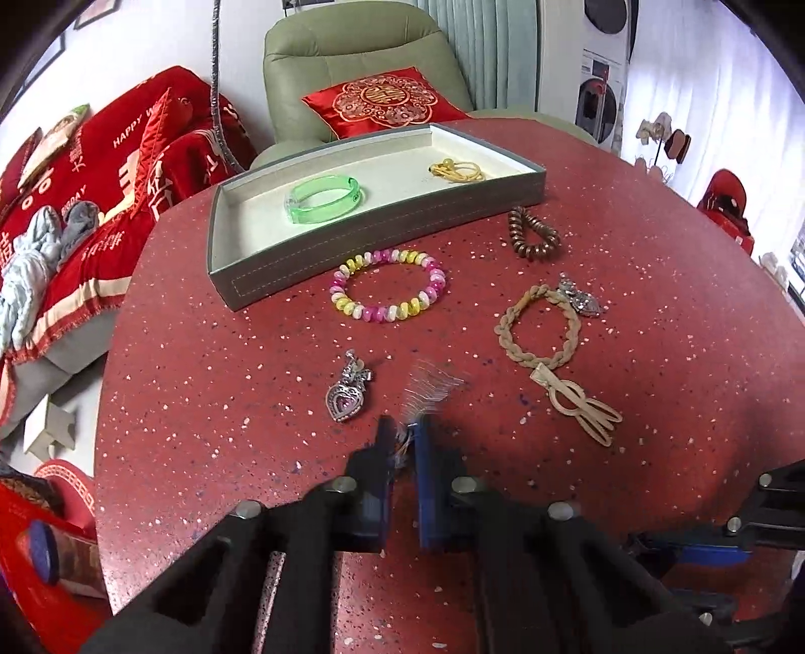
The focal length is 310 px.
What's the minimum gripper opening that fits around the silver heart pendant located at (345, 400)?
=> about 1.9 centimetres
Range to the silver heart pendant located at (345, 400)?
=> about 14.6 centimetres
